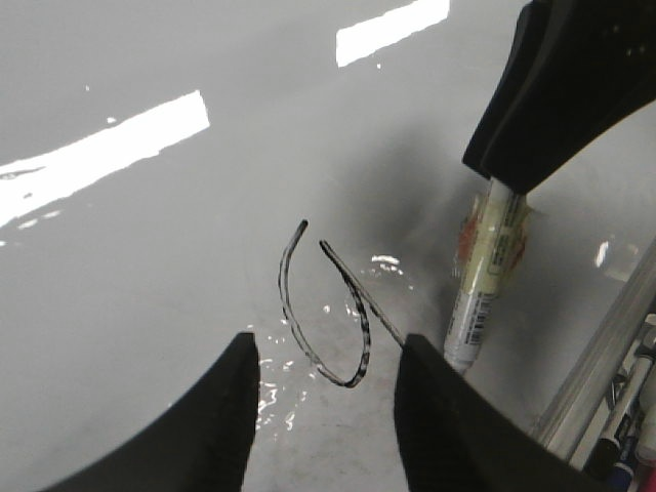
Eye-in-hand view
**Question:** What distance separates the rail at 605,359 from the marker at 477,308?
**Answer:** Between the rail at 605,359 and the marker at 477,308, the distance is 13.6 centimeters.

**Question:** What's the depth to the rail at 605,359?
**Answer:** The distance from the camera to the rail at 605,359 is 29.0 centimeters.

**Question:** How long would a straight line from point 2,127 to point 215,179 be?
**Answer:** Going straight from point 2,127 to point 215,179 covers 8.2 centimeters.

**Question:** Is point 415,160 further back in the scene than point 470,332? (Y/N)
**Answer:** Y.

